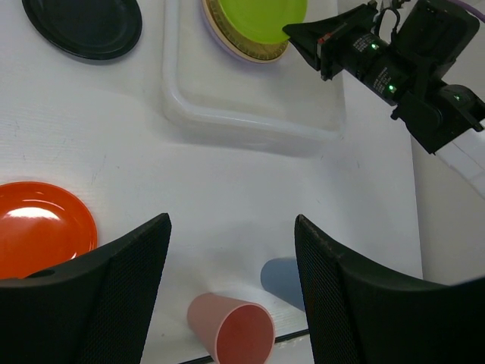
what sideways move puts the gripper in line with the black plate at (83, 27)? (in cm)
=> Left by 22 cm
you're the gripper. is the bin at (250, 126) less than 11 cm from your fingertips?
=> No
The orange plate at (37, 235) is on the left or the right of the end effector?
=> Left
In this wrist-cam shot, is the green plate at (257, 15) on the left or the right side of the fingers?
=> Right
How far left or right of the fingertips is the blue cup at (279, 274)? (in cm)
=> Right by 6 cm
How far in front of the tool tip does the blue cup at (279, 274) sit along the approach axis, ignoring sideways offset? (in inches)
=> Roughly 4 in
